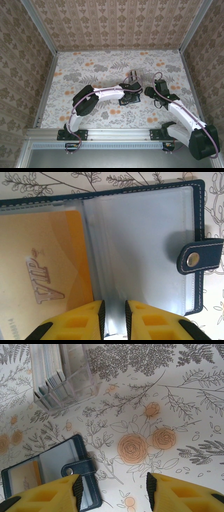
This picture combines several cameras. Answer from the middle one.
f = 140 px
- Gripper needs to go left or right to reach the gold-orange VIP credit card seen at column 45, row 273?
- left
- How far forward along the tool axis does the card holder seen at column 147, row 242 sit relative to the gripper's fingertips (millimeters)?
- roughly 18 millimeters
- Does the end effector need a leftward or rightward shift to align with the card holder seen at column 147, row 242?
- right
